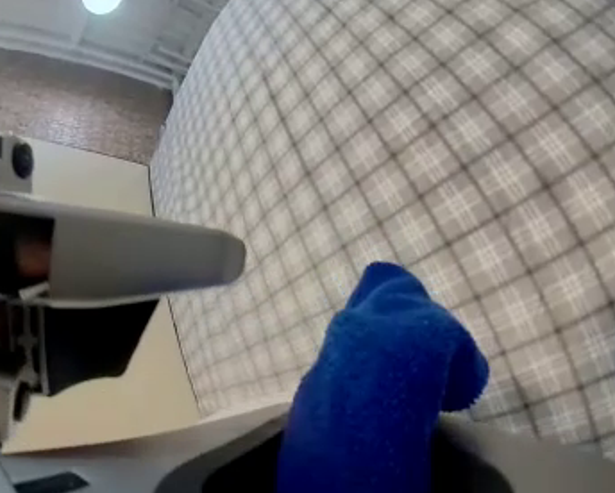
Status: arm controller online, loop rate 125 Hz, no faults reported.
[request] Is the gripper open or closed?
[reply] It looks open.
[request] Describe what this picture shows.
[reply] A wrist camera view shows a grey and black gripper and a bunched blue cloth in front of a surface covered in beige and grey checked fabric.
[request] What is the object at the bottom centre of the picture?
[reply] It is a blue cloth with a fuzzy, towel-like texture.
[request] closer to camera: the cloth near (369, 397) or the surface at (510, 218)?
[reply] cloth near (369, 397)
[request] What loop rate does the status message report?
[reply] 125 Hz
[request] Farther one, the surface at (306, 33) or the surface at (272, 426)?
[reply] surface at (306, 33)
